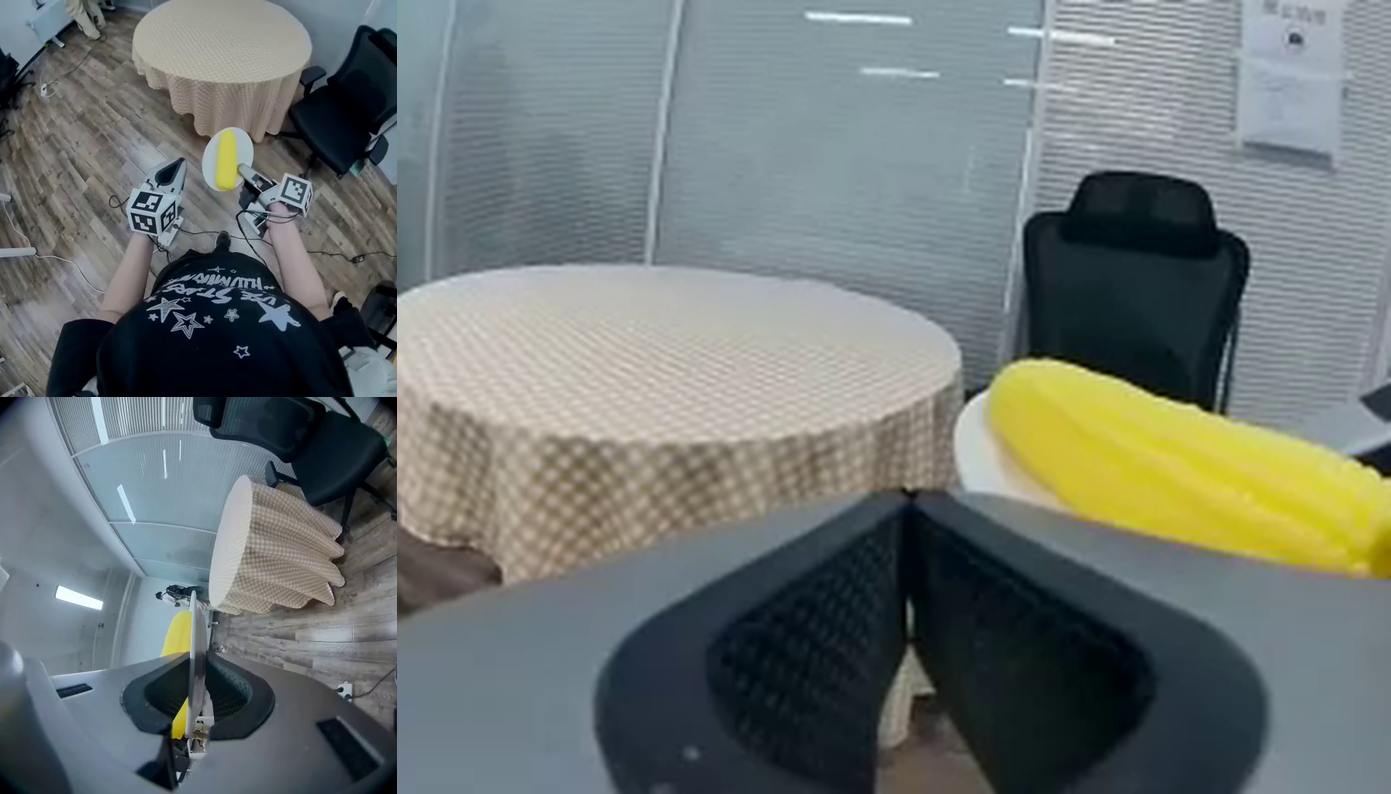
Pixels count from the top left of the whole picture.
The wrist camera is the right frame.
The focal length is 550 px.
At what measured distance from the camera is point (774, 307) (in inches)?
41.25

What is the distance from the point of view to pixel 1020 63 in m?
1.160

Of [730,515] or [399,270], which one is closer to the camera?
[730,515]

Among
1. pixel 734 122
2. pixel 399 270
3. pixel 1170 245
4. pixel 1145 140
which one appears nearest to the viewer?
pixel 1170 245

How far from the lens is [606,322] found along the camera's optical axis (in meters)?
0.803

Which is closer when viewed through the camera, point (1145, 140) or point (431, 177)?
point (1145, 140)

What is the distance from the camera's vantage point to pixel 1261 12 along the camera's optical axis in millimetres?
999

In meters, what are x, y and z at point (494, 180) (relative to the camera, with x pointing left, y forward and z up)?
(1.385, 1.524, 0.657)

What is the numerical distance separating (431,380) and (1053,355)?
1.102 meters

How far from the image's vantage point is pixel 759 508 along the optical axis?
0.558 m

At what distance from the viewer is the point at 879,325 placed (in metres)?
1.010

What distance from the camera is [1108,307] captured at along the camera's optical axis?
1.140 m

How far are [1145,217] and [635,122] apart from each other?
1.410 m

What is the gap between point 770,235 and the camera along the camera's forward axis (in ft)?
4.665

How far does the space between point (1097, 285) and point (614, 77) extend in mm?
1487

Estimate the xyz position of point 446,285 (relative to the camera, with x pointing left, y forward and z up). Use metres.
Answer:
(0.804, 0.816, 0.149)

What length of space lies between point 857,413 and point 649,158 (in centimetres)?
123.5
